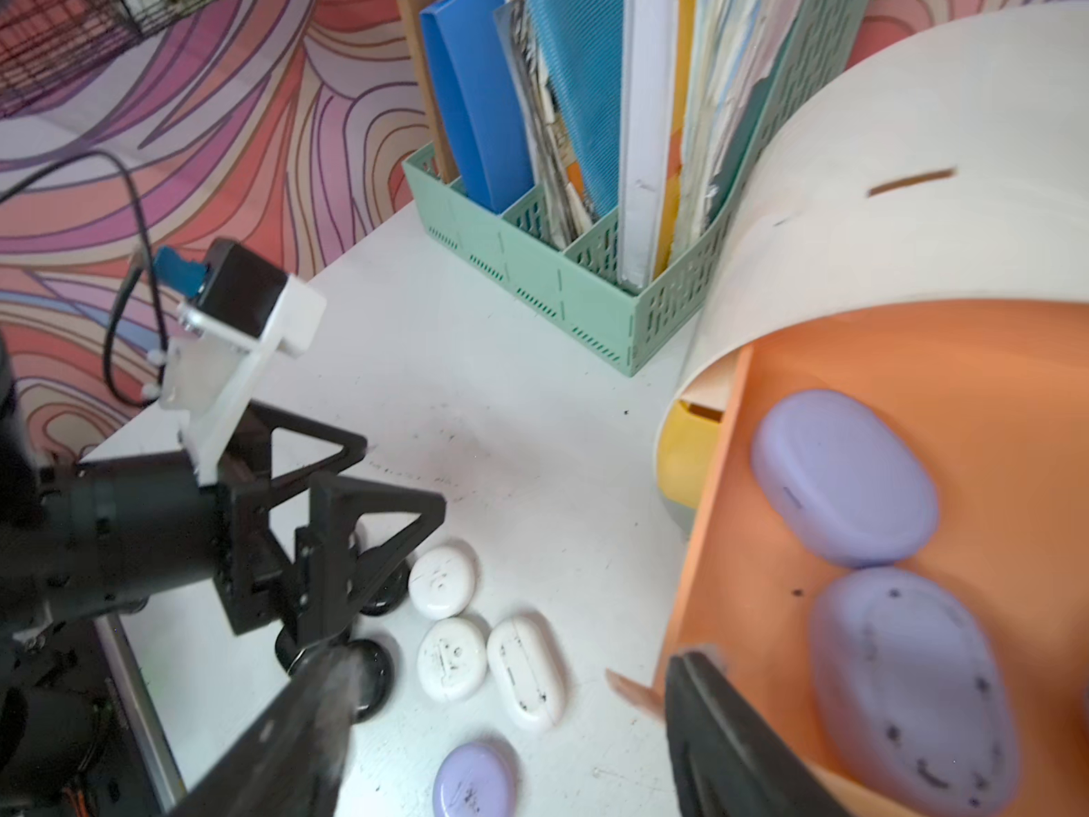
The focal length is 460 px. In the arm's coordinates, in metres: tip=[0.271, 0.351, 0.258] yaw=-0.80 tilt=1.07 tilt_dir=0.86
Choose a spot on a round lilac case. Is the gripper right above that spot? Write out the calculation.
Round lilac case: at (473, 782)
Going straight down, the gripper lands at: (573, 733)
Gap right in the image ≈ -0.062 m
Gap up in the image ≈ -0.025 m
Image right, in the arm's axes = (cos(yaw), sin(yaw)) = (cos(-0.80), sin(-0.80)) = (0.697, -0.717)
Image up, in the arm's axes = (-sin(yaw), cos(yaw)) = (0.717, 0.697)
Move = gap right · image right + gap up · image up = -0.062 · (0.697, -0.717) + (-0.025) · (0.717, 0.697) = (-0.061, 0.027) m
Target = tip + move = (0.271, 0.351) + (-0.061, 0.027) = (0.210, 0.378) m
Length of the move = √((-0.061)² + 0.027²) = 0.067 m
Lined up (within 0.02 m)? 0.067 ≥ 0.02, so no
